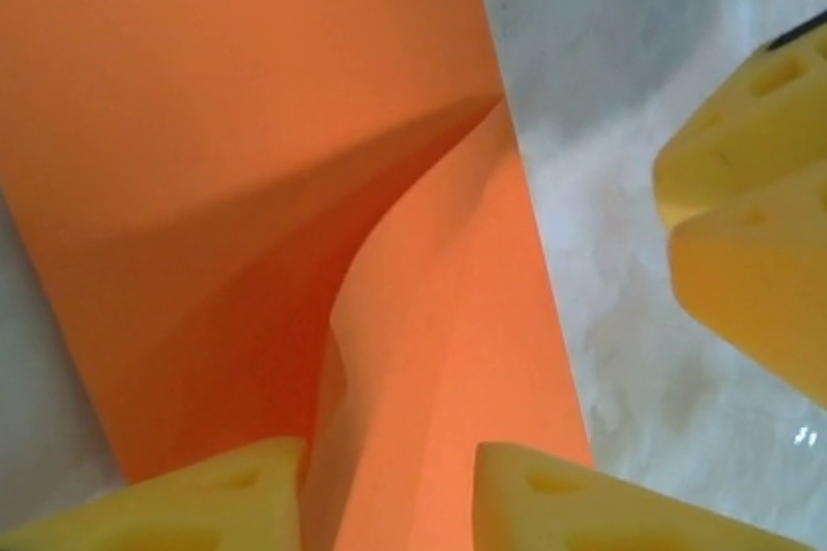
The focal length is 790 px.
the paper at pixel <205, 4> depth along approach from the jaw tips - 0.041 meters
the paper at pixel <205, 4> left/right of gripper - Left
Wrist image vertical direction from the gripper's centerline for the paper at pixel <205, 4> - Up
